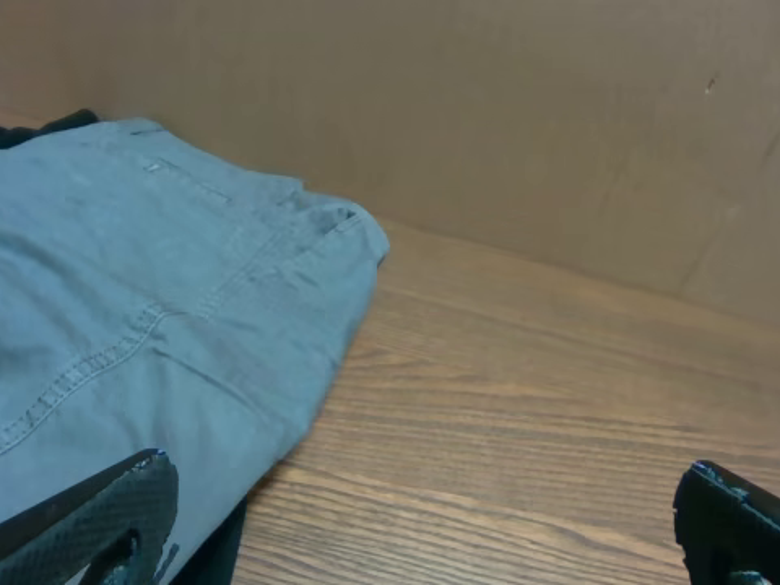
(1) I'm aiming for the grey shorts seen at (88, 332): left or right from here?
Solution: left
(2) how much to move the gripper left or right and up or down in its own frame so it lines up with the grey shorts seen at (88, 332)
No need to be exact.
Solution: left by 0.16m and down by 0.05m
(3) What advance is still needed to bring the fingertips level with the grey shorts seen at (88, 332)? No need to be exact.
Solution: 0.15m
